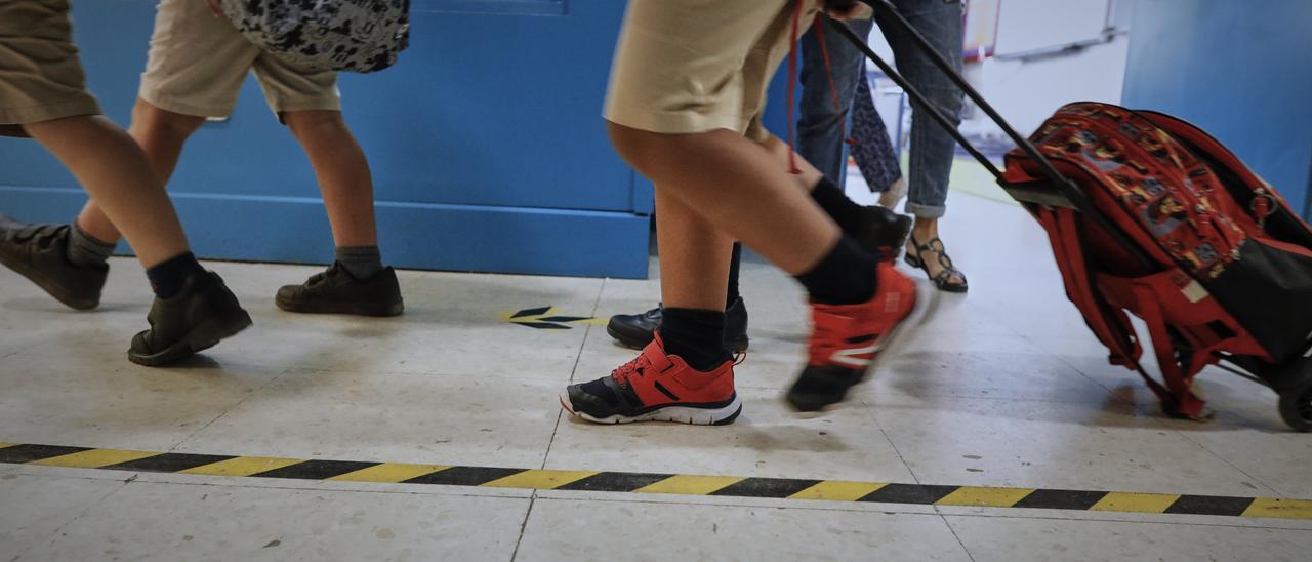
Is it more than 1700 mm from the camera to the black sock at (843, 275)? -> no
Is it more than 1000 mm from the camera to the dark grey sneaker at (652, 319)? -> yes
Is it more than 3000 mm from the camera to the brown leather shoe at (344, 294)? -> no
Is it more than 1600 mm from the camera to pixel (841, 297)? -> no
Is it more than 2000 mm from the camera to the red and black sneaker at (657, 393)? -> no
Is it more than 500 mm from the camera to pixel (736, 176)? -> yes
